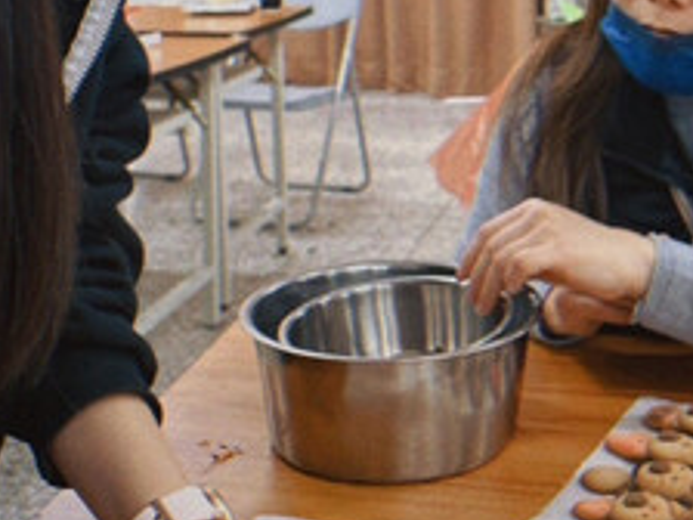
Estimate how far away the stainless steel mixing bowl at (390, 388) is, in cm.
92.3
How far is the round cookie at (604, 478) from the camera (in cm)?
92.9
